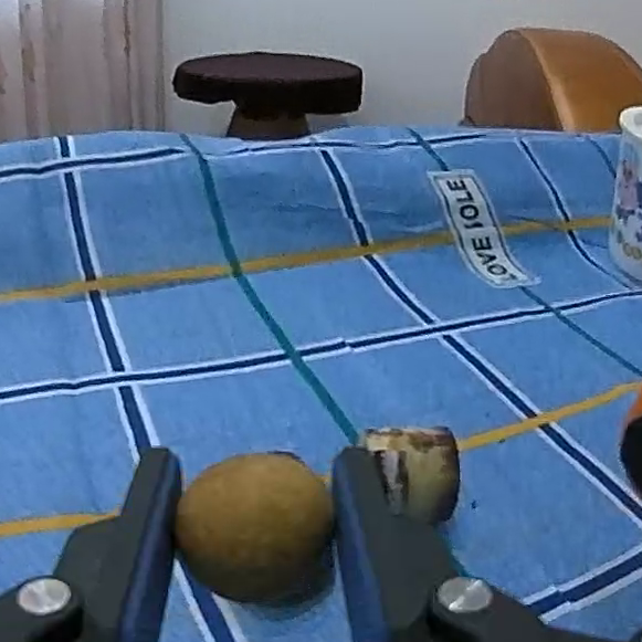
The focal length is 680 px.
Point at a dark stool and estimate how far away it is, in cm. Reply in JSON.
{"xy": [270, 85], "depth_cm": 195.3}
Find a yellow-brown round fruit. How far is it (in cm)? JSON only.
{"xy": [255, 524], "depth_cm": 10.1}
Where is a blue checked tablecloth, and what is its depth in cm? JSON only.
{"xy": [76, 339], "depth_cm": 30.9}
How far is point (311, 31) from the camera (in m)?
2.369
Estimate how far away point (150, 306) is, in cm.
33.6
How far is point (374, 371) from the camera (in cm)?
29.4
